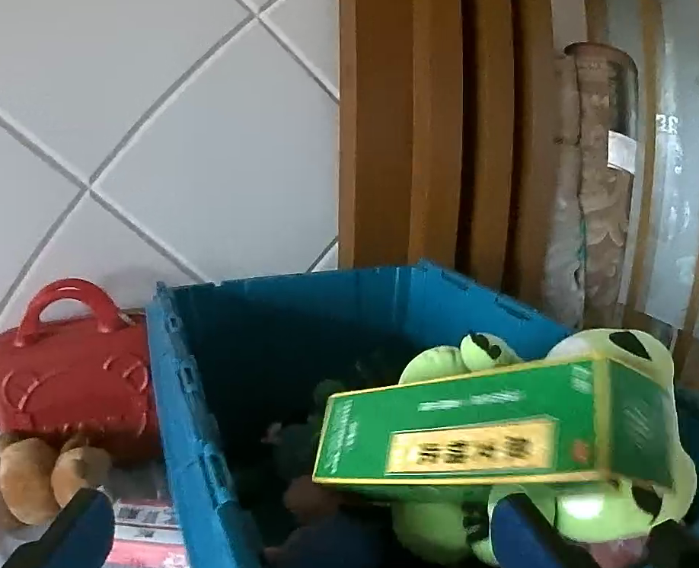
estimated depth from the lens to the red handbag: 55.0 cm
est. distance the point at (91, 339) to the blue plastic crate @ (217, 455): 44.1 cm
